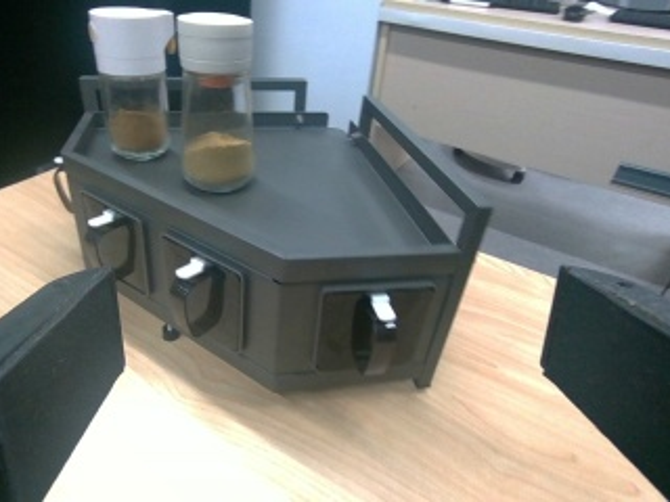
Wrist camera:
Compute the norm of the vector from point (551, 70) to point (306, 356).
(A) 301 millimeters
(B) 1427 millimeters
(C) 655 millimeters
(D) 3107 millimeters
B
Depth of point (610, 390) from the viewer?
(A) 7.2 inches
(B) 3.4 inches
B
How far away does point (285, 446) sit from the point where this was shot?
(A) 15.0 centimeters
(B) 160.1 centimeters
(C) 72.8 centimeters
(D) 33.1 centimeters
D
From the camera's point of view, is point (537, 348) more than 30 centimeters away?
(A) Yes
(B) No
A
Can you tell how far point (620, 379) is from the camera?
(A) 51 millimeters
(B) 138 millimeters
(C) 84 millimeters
C
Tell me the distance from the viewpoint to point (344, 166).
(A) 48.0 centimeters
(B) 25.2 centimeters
A
